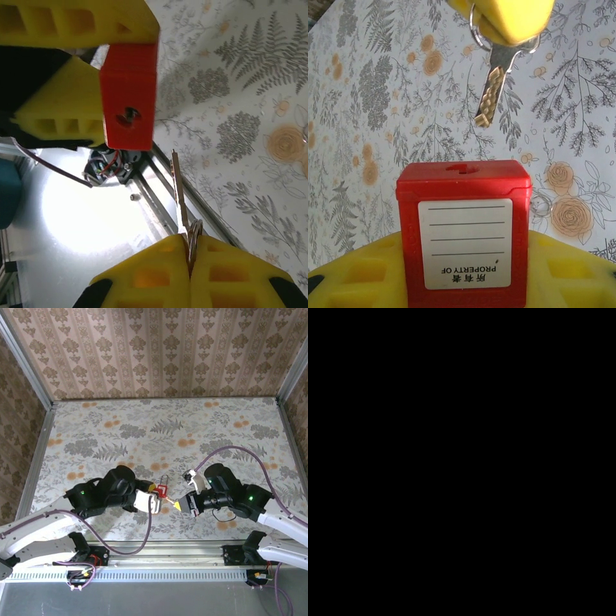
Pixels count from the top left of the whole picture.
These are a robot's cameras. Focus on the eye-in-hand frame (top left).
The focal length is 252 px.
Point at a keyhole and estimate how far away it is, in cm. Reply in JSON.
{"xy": [131, 115], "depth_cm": 10.2}
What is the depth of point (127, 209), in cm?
40.3
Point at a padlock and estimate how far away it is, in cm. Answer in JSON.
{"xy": [129, 96], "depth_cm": 9.3}
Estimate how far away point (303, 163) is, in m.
0.25
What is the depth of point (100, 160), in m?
0.48
